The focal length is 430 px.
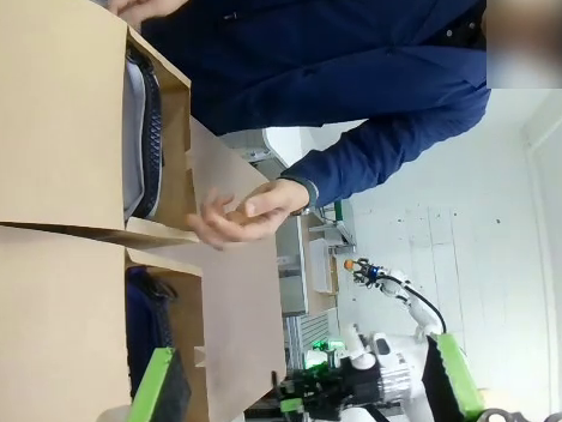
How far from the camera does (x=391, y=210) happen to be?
3711mm

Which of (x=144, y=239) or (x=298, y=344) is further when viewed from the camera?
(x=298, y=344)

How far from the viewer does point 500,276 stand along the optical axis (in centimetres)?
338.0

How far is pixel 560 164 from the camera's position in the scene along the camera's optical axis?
2952 mm

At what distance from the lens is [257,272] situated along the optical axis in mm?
1067

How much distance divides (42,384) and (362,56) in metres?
0.640

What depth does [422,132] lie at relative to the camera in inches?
29.59

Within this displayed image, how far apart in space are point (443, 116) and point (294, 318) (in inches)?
60.11

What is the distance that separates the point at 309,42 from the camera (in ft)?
2.280

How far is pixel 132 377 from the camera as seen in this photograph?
1.458ft

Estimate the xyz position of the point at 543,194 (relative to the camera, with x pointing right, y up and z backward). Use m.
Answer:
(2.251, 0.162, -3.271)

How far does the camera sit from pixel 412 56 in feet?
2.169

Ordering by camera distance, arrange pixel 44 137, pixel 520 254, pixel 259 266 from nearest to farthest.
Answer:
pixel 44 137 → pixel 259 266 → pixel 520 254

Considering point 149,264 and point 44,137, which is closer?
point 44,137

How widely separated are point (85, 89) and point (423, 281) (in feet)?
11.621

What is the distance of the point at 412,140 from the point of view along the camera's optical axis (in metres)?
0.756

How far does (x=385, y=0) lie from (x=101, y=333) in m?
0.616

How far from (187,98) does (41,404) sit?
456mm

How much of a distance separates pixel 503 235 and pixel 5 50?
150.46 inches

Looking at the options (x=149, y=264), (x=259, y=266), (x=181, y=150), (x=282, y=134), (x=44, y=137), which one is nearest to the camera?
(x=44, y=137)

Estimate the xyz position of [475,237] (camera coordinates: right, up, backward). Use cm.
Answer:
(167.3, -22.2, -349.3)

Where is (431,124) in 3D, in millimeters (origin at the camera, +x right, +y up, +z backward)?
(272, 160, -746)

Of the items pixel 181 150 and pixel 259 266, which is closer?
pixel 181 150
